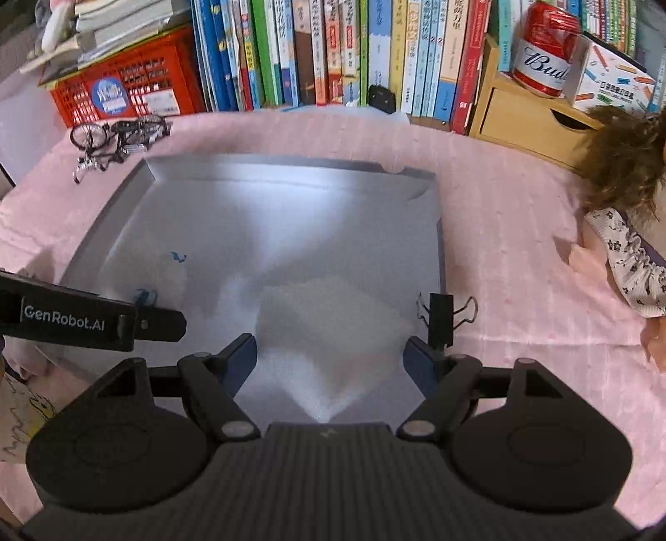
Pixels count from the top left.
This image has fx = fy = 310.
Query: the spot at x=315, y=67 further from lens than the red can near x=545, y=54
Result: Yep.
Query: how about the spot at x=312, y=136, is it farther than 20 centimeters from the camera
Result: Yep.
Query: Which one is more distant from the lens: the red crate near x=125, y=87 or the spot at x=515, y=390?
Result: red crate near x=125, y=87
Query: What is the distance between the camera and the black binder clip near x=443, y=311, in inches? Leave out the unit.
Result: 6.8
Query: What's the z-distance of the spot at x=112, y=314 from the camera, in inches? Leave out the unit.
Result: 3.7
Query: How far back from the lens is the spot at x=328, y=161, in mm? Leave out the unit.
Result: 261
